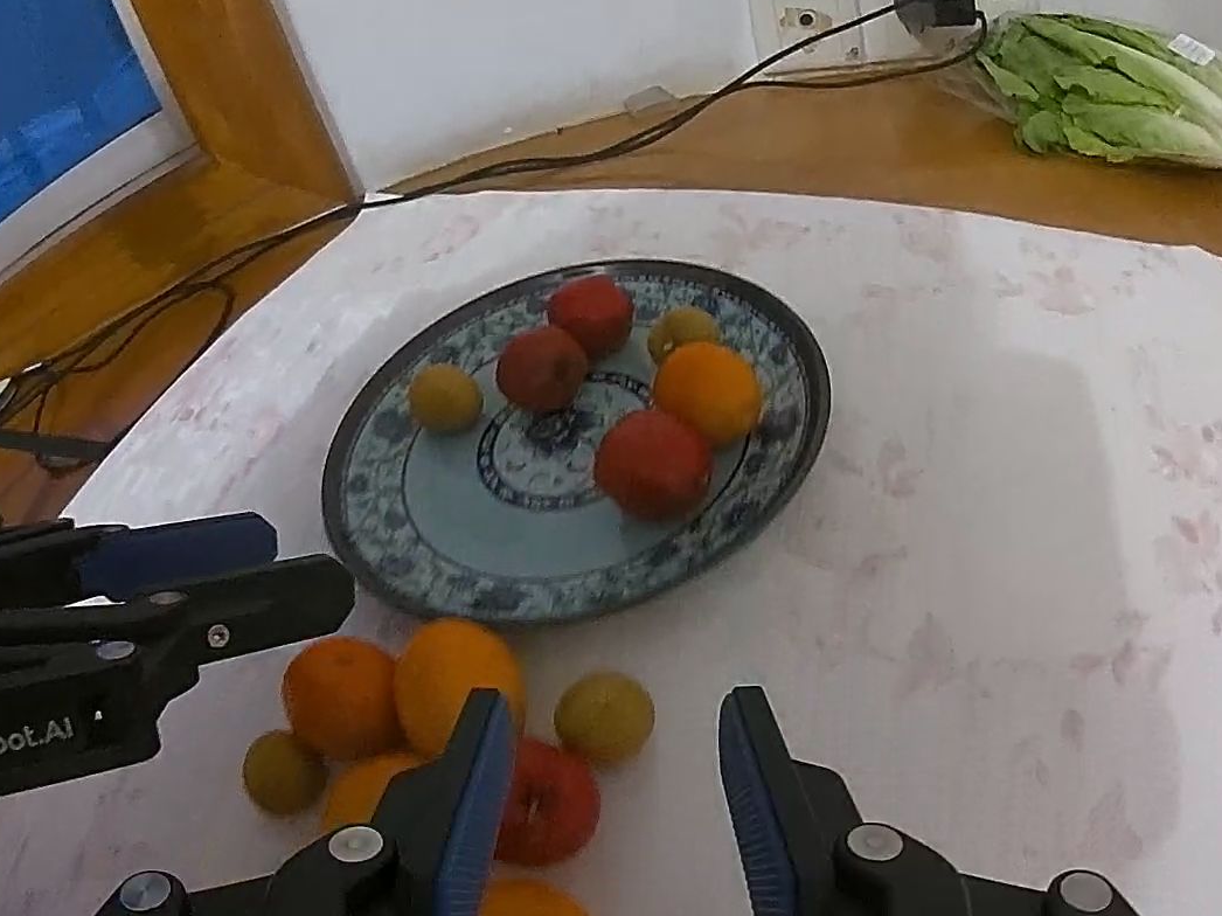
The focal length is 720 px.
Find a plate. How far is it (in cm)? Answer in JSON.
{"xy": [784, 441], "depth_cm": 21.7}
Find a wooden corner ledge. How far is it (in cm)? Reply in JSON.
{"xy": [854, 148], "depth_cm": 37.9}
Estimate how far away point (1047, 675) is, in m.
0.16
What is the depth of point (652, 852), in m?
0.16
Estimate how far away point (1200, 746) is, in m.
0.13
